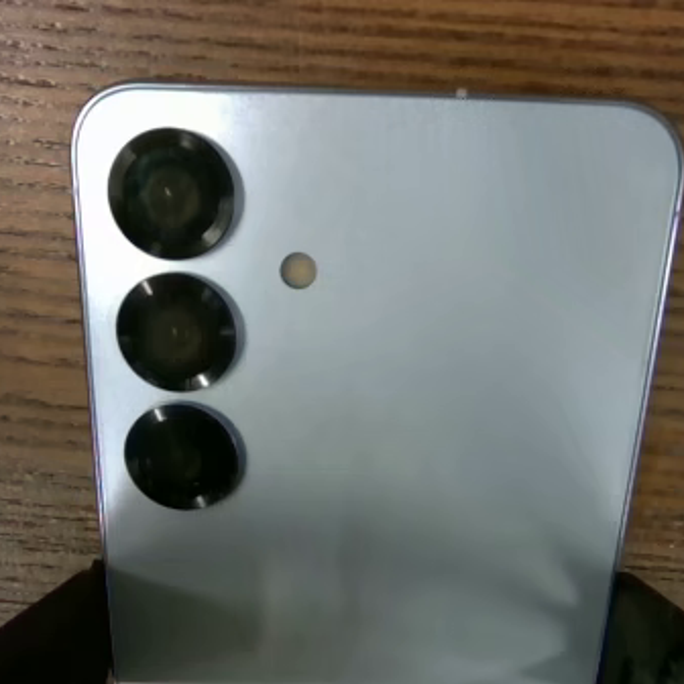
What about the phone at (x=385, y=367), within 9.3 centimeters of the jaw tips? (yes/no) yes
